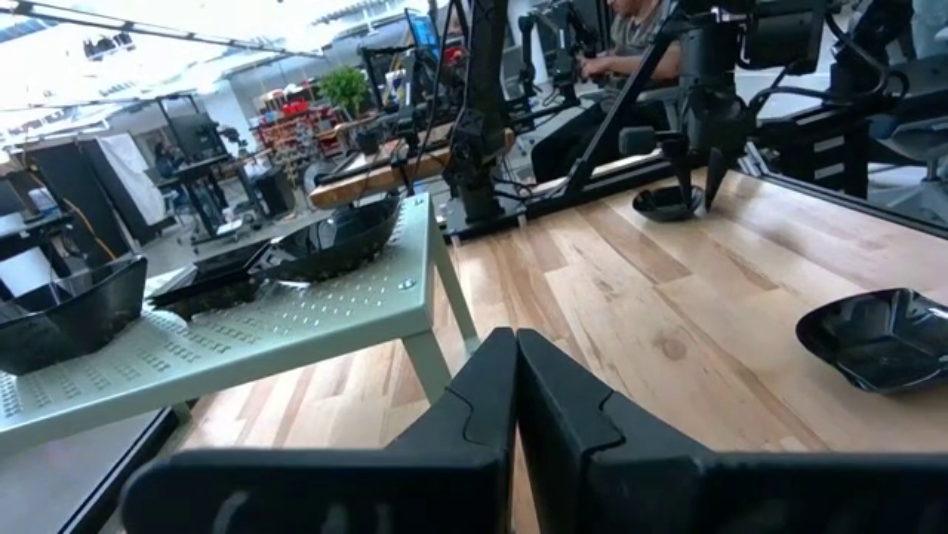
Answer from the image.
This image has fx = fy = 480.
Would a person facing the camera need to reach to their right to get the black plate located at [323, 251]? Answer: yes
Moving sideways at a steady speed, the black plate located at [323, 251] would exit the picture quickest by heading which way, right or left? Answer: left
